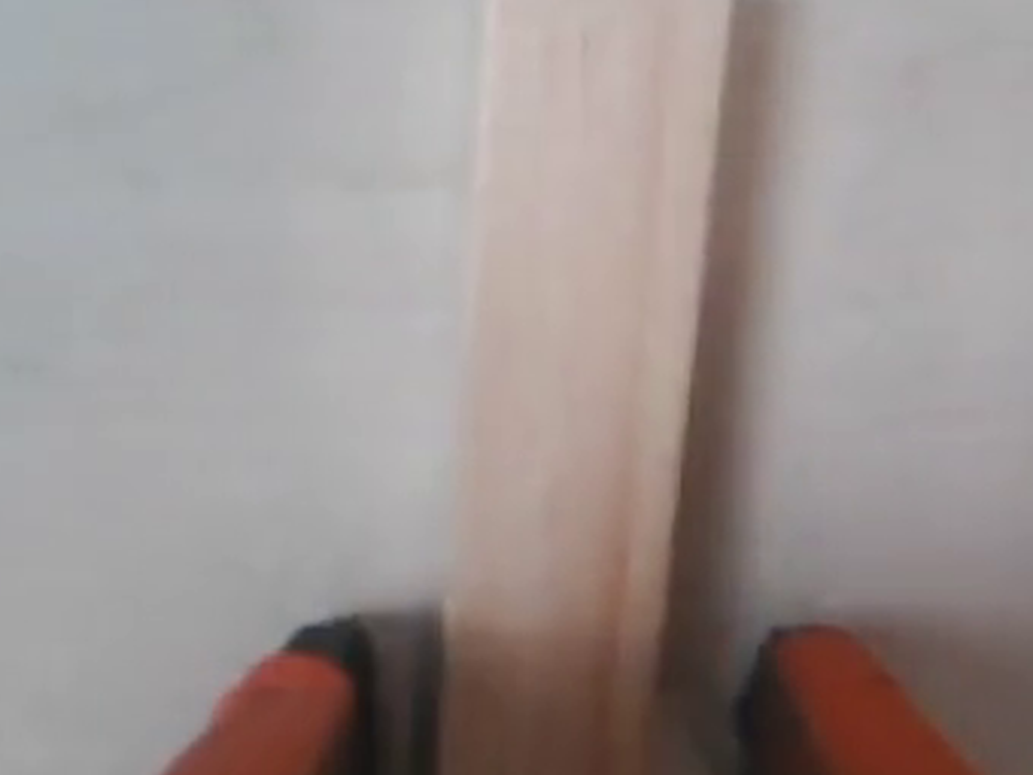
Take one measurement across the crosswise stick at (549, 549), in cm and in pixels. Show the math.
True span ~ 1.5 cm
Endpoints: (457, 543), (666, 557)
Apparent span = sqrt((666 - 457)**2 + (557 - 543)**2) = 209 px
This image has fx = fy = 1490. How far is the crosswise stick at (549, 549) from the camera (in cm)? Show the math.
Distance = focal length * true span / apparent span = 1490 * 1.5 / 209 = 10.7 cm
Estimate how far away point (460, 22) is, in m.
0.113
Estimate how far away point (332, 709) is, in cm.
9.9
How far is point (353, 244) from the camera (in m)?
0.116
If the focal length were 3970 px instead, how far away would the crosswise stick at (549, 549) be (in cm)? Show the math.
Distance = focal length * true span / apparent span = 3970 * 1.5 / 209 = 28.5 cm
